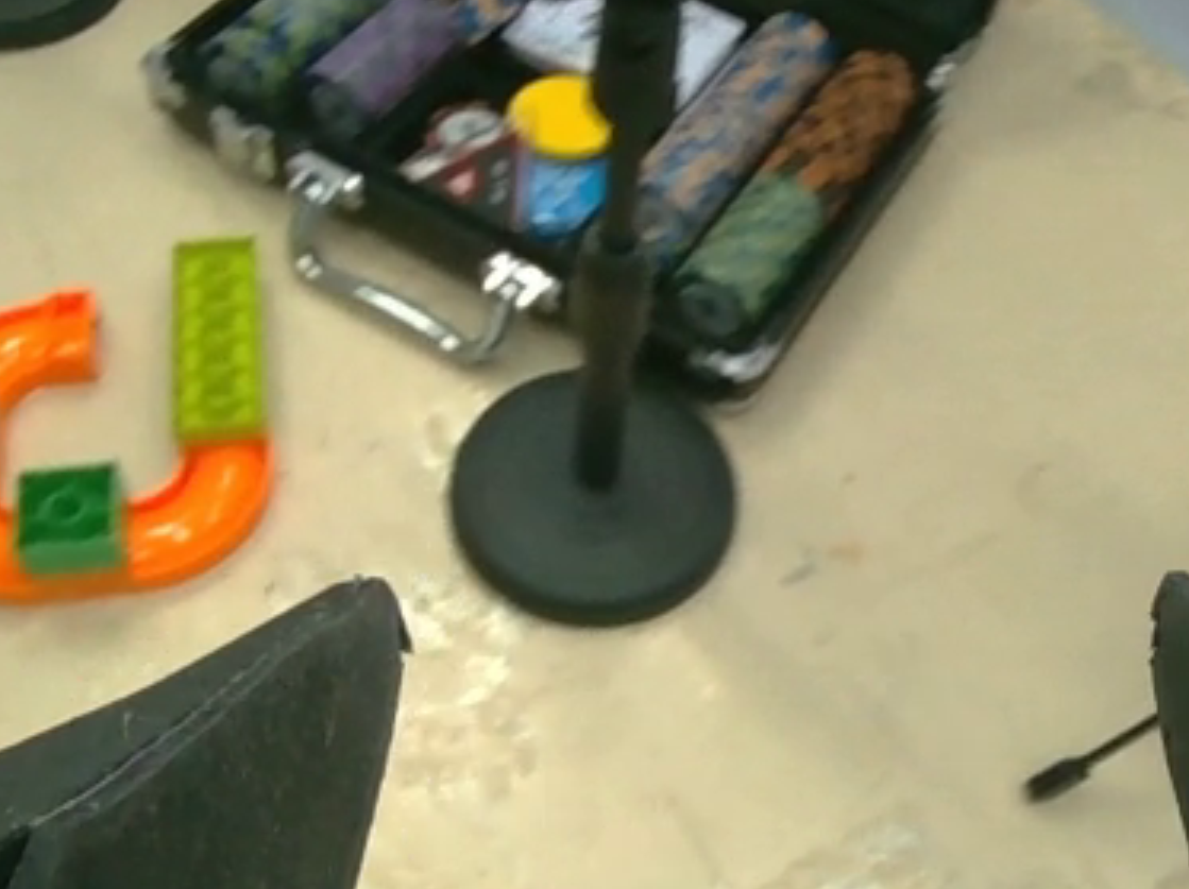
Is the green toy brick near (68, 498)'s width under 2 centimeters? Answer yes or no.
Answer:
No
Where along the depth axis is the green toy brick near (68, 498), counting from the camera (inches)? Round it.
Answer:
18 inches
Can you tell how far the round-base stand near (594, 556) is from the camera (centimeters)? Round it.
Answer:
51 centimeters
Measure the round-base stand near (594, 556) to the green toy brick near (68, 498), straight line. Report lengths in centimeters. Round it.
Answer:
18 centimeters
